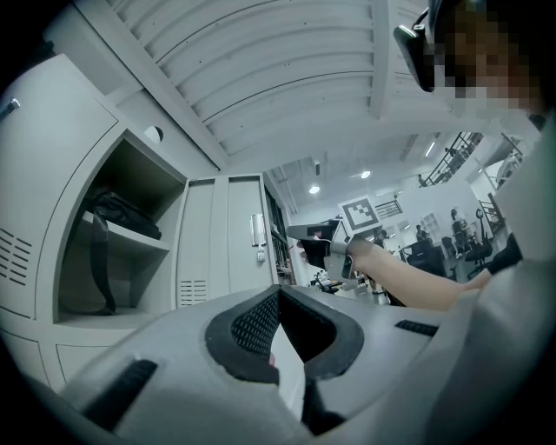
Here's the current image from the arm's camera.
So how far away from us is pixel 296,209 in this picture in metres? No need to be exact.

5.87 metres

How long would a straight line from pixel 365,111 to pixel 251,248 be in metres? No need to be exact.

1.80 metres

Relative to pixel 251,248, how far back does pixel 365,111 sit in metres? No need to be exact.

0.72 metres

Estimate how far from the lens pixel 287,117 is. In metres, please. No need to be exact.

1.15 metres

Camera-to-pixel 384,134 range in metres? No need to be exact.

1.17 metres

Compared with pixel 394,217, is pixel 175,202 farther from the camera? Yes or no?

no

